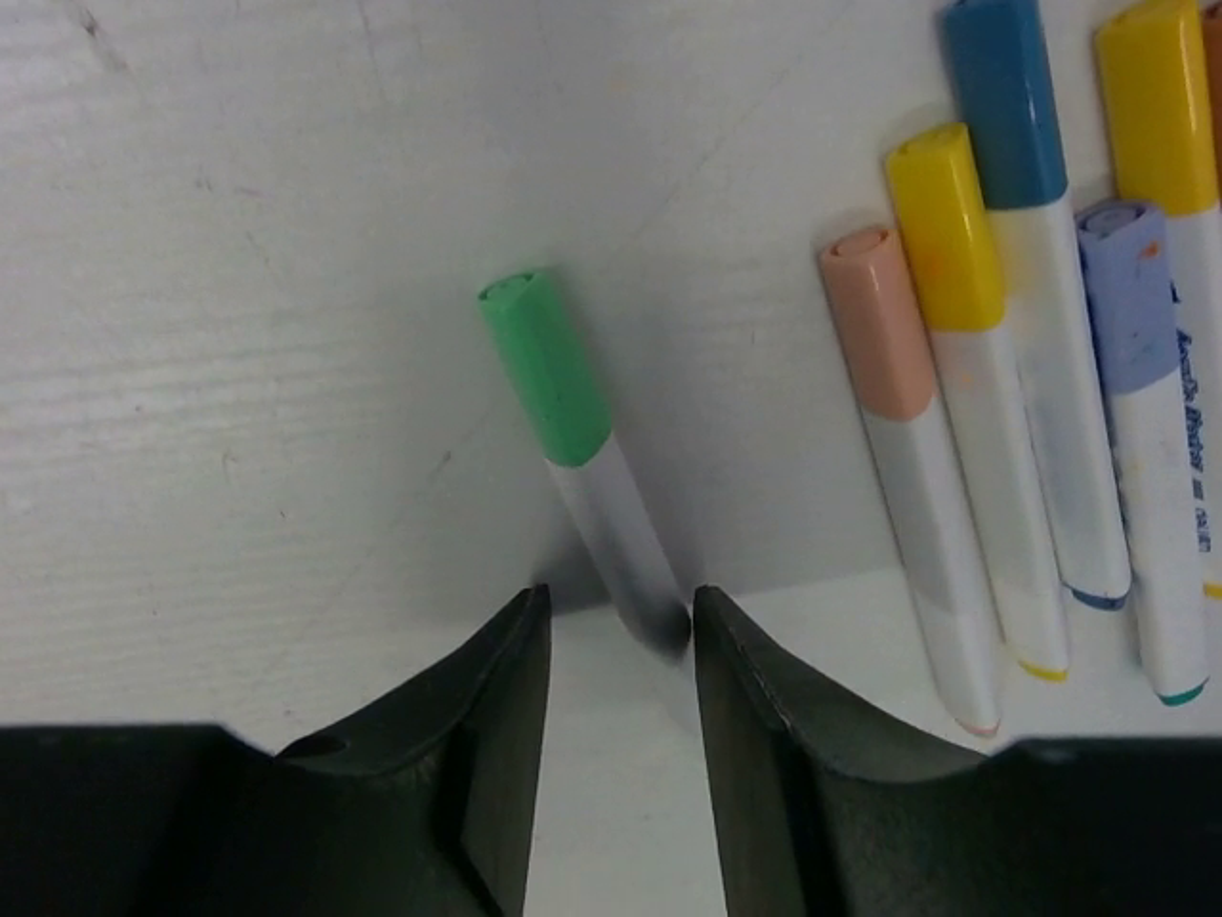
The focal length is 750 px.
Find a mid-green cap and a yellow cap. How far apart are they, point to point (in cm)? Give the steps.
Mid-green cap: at (537, 342), depth ~ 11.7 cm
Yellow cap: at (930, 170), depth ~ 11.1 cm
Gap in the image plane ~ 6.4 cm
Depth gap = 11.7 - 11.1 = 0.6 cm
Total distance = sqrt(gap in the image plane**2 + depth gap**2) = sqrt(6.4**2 + 0.6**2) = 6.4 cm
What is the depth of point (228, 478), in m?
0.133
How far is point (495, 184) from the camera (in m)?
0.114
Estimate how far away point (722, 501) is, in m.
0.147
